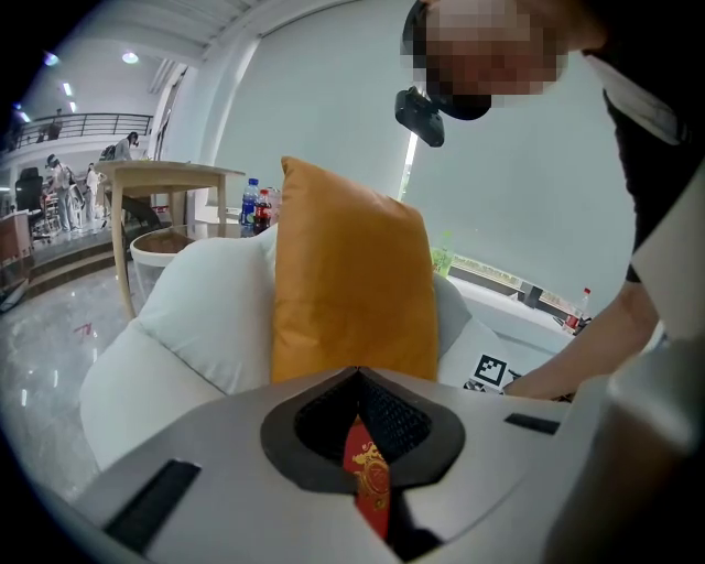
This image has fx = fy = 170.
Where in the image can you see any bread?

I don't see any bread in this image.

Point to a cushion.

346,288

